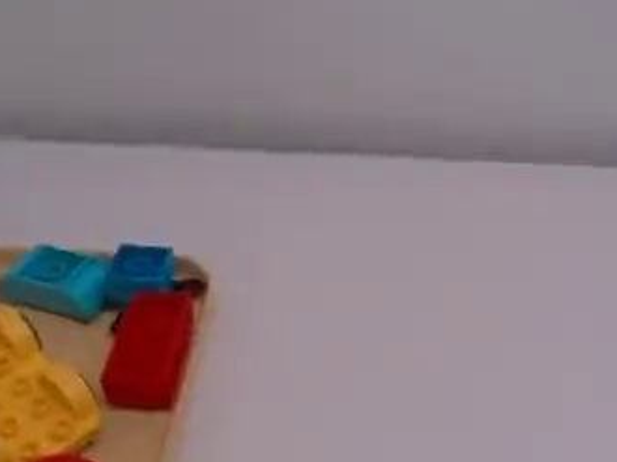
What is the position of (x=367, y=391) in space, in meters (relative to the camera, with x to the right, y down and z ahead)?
(0.031, 0.083, 0.374)

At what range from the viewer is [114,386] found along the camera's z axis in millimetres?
355

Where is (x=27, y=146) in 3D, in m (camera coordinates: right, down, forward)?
(-0.218, -0.065, 0.579)

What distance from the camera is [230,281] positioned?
446 millimetres

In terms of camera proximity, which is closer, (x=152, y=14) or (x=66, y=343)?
(x=66, y=343)

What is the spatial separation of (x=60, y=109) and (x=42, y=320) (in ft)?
0.784

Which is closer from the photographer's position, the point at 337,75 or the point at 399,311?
the point at 399,311

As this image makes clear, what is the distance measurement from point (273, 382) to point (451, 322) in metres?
0.109

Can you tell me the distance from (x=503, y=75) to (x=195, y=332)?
310 millimetres

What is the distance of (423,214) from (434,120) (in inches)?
4.14

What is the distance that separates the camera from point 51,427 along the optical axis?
329 mm

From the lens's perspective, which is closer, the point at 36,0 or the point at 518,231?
the point at 518,231

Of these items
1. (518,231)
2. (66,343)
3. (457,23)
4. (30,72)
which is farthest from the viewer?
(30,72)

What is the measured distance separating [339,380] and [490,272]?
132 mm

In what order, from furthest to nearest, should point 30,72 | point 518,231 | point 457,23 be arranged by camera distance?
point 30,72, point 457,23, point 518,231

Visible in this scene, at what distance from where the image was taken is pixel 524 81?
0.550 m

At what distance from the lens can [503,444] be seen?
0.346 metres

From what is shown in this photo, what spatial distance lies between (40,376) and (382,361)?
0.172 m

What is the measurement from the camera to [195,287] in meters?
0.429

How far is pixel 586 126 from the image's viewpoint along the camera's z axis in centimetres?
56.6

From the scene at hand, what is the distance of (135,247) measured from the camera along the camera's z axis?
42.6 cm

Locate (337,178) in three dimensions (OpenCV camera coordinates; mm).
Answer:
(22, -38, 540)

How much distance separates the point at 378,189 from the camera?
0.528 m
